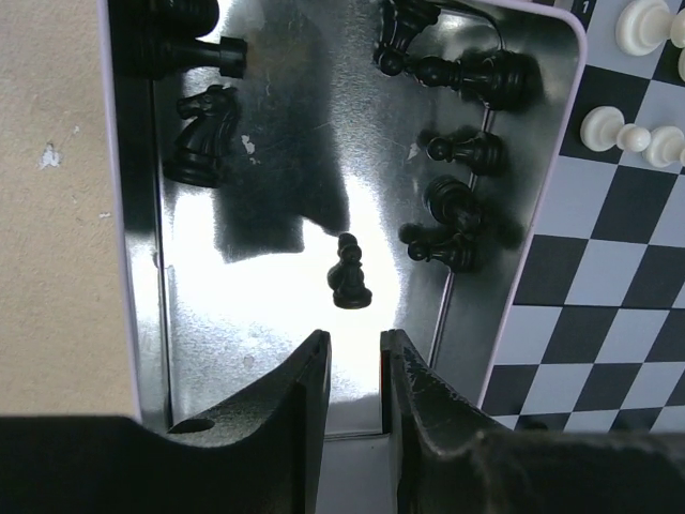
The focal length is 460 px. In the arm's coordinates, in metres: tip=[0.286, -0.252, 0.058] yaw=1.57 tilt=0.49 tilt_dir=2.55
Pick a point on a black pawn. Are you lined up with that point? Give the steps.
Black pawn: at (351, 297)
Going straight down, the gripper lands at: (340, 291)
Gap right in the picture ≈ 0.004 m
Gap up in the picture ≈ -0.003 m
Picture right, in the arm's axes = (cos(yaw), sin(yaw)) = (cos(1.57), sin(1.57)) = (0.001, 1.000)
Picture up, in the arm's axes = (-sin(yaw), cos(yaw)) = (-1.000, 0.001)
Move = gap right * picture right + gap up * picture up = 0.004 * (0.001, 1.000) + (-0.003) * (-1.000, 0.001) = (0.003, 0.004) m
Target = tip + move = (0.286, -0.252) + (0.003, 0.004) = (0.289, -0.248) m
Distance to move = sqrt(0.003^2 + 0.004^2) = 0.005 m
Lined up (within 0.02 m)? 0.005 < 0.02, so yes
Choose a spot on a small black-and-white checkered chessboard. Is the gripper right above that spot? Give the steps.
Small black-and-white checkered chessboard: at (670, 332)
Going straight down, the gripper lands at: (340, 291)
Gap right in the picture ≈ 0.165 m
Gap up in the picture ≈ -0.044 m
Picture right, in the arm's axes = (cos(yaw), sin(yaw)) = (cos(1.57), sin(1.57)) = (0.001, 1.000)
Picture up, in the arm's axes = (-sin(yaw), cos(yaw)) = (-1.000, 0.001)
Move = gap right * picture right + gap up * picture up = 0.165 * (0.001, 1.000) + (-0.044) * (-1.000, 0.001) = (0.044, 0.165) m
Target = tip + move = (0.286, -0.252) + (0.044, 0.165) = (0.330, -0.087) m
Distance to move = sqrt(0.044^2 + 0.165^2) = 0.171 m
Lined up (within 0.02 m)? 0.171 >= 0.02, so no
